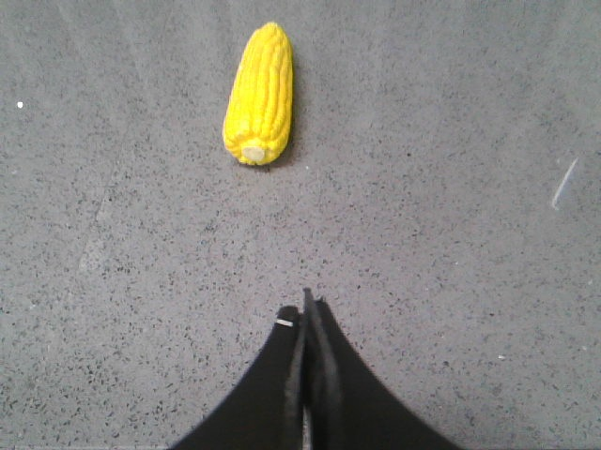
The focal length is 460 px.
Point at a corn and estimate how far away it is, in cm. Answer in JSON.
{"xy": [259, 108], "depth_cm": 34.8}
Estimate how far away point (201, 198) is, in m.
0.351
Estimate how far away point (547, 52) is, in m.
0.466
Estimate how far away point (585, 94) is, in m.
0.421
